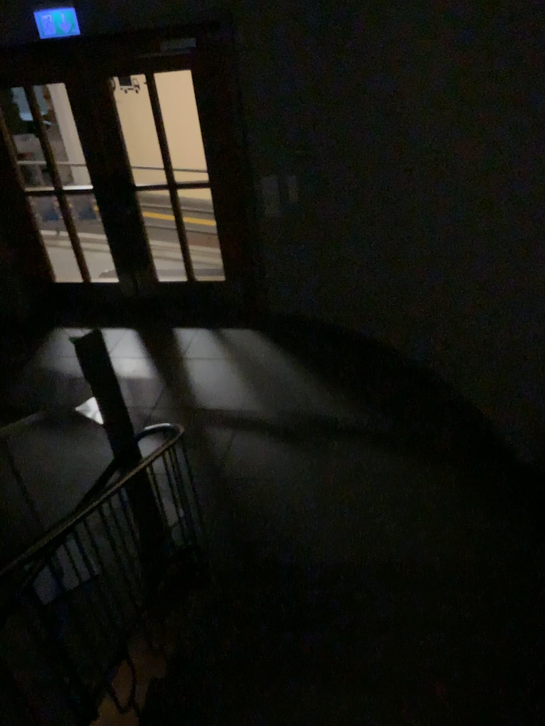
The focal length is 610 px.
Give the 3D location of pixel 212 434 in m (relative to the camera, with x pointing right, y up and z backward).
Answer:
(-0.41, -0.55, -4.26)

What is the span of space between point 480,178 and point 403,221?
81cm

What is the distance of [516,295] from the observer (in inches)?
133

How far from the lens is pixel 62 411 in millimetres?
4695

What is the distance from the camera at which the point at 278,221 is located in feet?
16.4

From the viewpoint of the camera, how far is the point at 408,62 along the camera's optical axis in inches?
141

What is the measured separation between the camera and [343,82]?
4.02 metres

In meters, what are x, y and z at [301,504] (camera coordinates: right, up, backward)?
(0.18, -0.89, -3.63)

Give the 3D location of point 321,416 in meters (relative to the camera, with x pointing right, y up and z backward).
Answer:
(0.35, -0.43, -4.29)

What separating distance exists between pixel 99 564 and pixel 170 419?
1963 mm

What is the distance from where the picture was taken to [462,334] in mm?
3975

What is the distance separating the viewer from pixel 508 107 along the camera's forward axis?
9.92 feet

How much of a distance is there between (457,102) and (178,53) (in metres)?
2.28

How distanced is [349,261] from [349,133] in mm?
991

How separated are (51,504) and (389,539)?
2111 millimetres

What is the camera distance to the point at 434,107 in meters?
3.52

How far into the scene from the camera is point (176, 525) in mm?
3484
